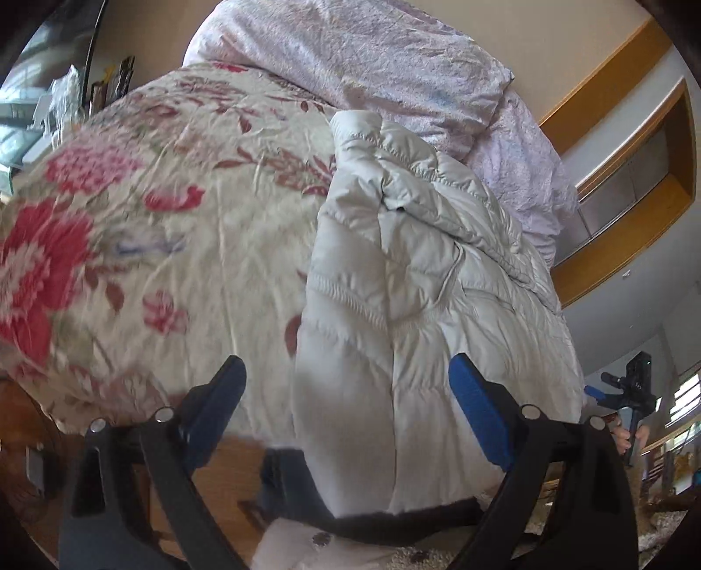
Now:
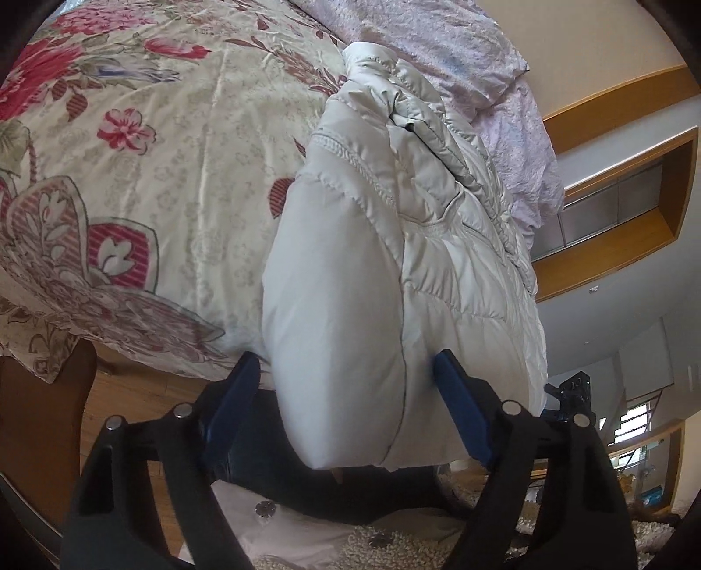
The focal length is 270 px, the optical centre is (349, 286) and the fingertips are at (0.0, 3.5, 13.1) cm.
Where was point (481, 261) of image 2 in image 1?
[480, 326]
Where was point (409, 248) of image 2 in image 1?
[398, 358]
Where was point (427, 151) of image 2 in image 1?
[421, 227]
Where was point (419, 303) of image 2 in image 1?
[407, 402]
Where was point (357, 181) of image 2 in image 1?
[348, 318]
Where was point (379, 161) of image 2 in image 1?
[367, 281]
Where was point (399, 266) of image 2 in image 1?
[390, 377]
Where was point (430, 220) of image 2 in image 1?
[425, 307]
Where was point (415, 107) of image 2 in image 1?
[402, 187]
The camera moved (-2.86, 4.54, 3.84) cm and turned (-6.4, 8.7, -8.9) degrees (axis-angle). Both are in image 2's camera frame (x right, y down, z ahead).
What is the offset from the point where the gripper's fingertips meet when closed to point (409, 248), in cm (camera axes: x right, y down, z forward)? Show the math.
In image 1: (398, 358)
Lens distortion: small
Corrected for the turn = (398, 358) rotated by (6.4, -8.7, 8.9) degrees = (347, 329)
Parallax in y = 329 - 248 = 81 px
Pixels from centre = 329 - 286 = 43 px
Depth = (focal length * move down - pixels from centre * move ahead) / parallax = (270 * 4.54 - 43 * 3.84) / 81 = (1225.8 - 165.12) / 81 = 1060.68 / 81 = 13.1 cm
Right of the camera = (x - centre x) * depth / focal length = (409 - 349) * 13.1 / 270 = 2.9 cm
Down from the camera = (y - centre y) * depth / focal length = (248 - 286) * 13.1 / 270 = -1.8 cm
From the fingertips = (right, down, depth) - fingertips = (2.9, -1.8, 13.1) - (0.0, 3.5, 13.1) = (2.9, -5.3, 0.0) cm
Between the fingers? no
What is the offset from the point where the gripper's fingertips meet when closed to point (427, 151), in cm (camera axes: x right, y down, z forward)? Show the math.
In image 1: (421, 227)
Lens distortion: too large to triangulate
Estimated depth: about 21.5 cm
Right of the camera: about 7.1 cm
Down from the camera: about -12.2 cm
From the fingertips = (right, down, depth) - fingertips = (7.1, -12.2, 21.5) - (0.0, 3.5, 13.1) = (7.1, -15.7, 8.4) cm
Between the fingers? no
